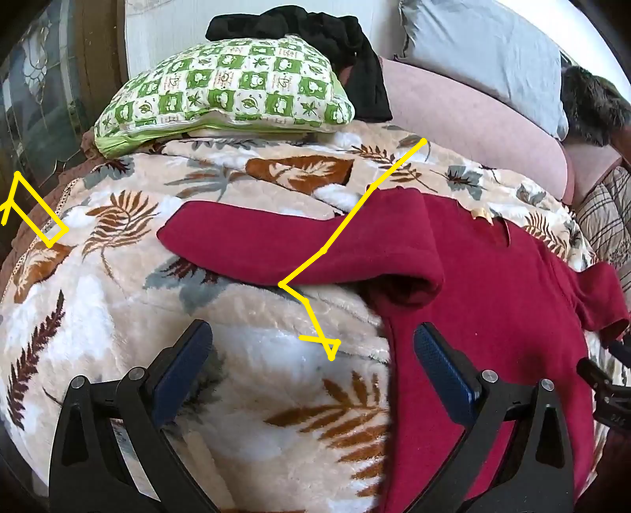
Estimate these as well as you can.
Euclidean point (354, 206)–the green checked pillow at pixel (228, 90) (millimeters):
264
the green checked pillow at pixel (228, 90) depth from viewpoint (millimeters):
292
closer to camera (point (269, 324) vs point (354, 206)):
point (269, 324)
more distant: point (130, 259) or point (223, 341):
point (130, 259)
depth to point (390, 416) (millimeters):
146
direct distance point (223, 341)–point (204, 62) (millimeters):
408
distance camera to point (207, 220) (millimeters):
233
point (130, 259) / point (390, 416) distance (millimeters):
278
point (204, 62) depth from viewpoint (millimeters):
268
